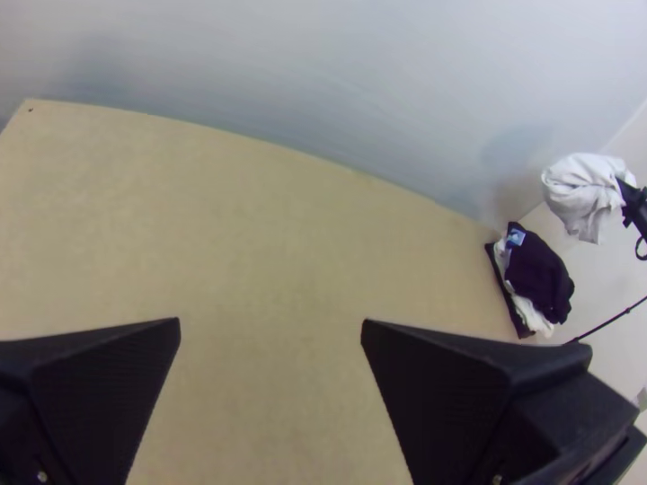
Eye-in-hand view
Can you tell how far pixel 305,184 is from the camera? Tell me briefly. 46.9 cm or so.
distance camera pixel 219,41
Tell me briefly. 41.6 cm.
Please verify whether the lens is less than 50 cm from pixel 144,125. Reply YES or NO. YES
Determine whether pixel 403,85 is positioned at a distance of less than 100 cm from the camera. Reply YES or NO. YES
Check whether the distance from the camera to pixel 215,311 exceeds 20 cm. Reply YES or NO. YES
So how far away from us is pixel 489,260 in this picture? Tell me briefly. 73.7 cm or so.
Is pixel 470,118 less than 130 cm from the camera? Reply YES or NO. YES
